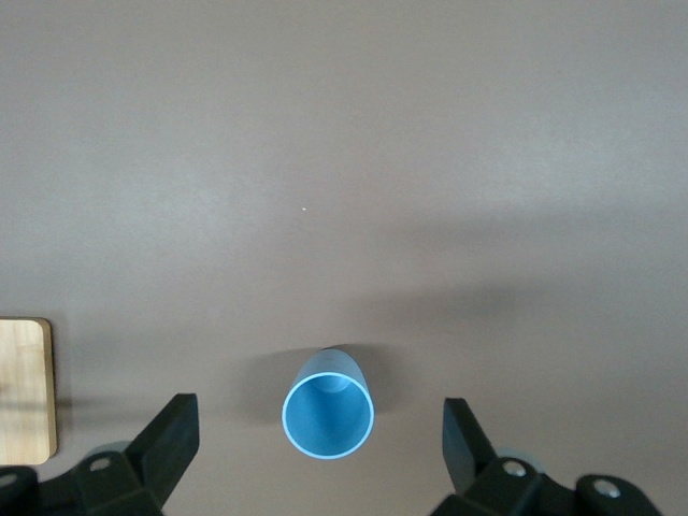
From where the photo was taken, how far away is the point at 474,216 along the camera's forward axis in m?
0.448

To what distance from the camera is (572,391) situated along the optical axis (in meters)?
0.473

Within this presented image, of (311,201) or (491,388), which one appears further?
(491,388)

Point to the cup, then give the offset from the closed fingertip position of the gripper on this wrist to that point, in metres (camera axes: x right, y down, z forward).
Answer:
(328, 413), offset (-0.009, 0.094, 0.267)

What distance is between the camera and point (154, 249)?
1.442 feet

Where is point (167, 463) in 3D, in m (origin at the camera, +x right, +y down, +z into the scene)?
(-0.055, 0.062, 0.127)

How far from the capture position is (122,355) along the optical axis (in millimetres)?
450

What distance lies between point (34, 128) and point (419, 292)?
1.424 feet

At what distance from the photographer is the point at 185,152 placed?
43.0cm

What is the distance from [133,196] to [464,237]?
1.158 ft

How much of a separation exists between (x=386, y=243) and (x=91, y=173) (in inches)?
12.43

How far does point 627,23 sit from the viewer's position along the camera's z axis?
1.418ft

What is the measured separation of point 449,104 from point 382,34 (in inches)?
3.91

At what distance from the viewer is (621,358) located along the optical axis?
1.546 feet

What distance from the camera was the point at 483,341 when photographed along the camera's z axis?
46.3cm

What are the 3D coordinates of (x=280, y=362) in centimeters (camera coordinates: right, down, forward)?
(-7.4, 11.0, 45.8)
